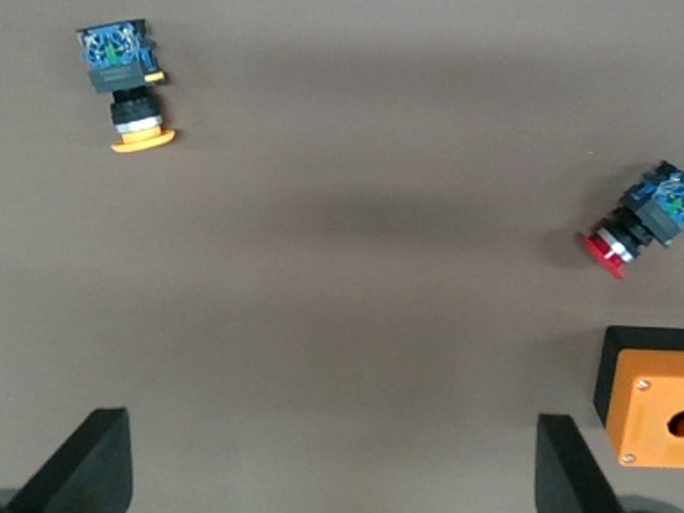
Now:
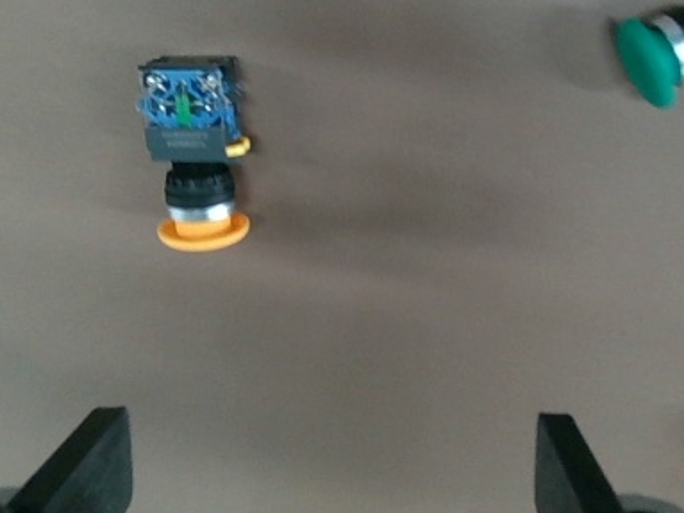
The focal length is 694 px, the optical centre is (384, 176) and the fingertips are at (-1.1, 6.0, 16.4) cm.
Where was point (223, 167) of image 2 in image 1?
[146, 91]
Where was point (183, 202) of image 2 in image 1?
[124, 119]
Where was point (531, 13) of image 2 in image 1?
out of view
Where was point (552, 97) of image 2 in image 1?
[358, 2]
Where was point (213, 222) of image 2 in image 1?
[148, 129]
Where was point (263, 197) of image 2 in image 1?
[183, 116]
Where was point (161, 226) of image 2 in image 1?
[113, 140]
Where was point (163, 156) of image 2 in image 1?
[104, 89]
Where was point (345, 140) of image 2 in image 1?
[229, 63]
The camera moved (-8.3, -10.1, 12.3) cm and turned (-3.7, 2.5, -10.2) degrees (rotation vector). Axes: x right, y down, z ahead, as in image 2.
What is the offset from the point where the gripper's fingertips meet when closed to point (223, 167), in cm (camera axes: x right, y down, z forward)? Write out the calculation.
In image 1: (146, 91)
Lens distortion: small
Without the rotation = (146, 91) rotated by (3.7, -2.5, 10.2) degrees = (132, -1)
Parallax in y = -1 - 167 = -168 px
Pixels from centre = -1 - 176 = -177 px
Depth = (focal length × move down - pixels from centre × move ahead) / parallax = (694 × (-10.1) - (-177) × 12.3) / (-168) = (-7009.4 - (-2177.1)) / (-168) = -4832.3 / (-168) = 28.8 cm
Right of the camera = (x - centre x) × depth / focal length = (223 - 384) × 28.8 / 694 = -6.7 cm
Down from the camera = (y - centre y) × depth / focal length = (167 - 176) × 28.8 / 694 = -0.4 cm
Offset = (right, down, depth) - fingertips = (-6.7, -0.4, 28.8) - (-1.1, 6.0, 16.4) = (-5.6, -6.4, 12.4) cm
Is that point where the fingertips would close? no
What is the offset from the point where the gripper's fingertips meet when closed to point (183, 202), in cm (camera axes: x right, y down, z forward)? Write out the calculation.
In image 1: (124, 119)
Lens distortion: small
Without the rotation = (124, 119) rotated by (3.7, -2.5, 10.2) degrees = (105, 23)
Parallax in y = 23 - 202 = -179 px
Pixels from centre = 23 - 176 = -153 px
Depth = (focal length × move down - pixels from centre × move ahead) / parallax = (694 × (-10.1) - (-153) × 12.3) / (-179) = (-7009.4 - (-1881.9)) / (-179) = -5127.5 / (-179) = 28.6 cm
Right of the camera = (x - centre x) × depth / focal length = (183 - 384) × 28.6 / 694 = -8.3 cm
Down from the camera = (y - centre y) × depth / focal length = (202 - 176) × 28.6 / 694 = 1.1 cm
Offset = (right, down, depth) - fingertips = (-8.3, 1.1, 28.6) - (-1.1, 6.0, 16.4) = (-7.2, -4.9, 12.2) cm
Is that point where the fingertips would close? no
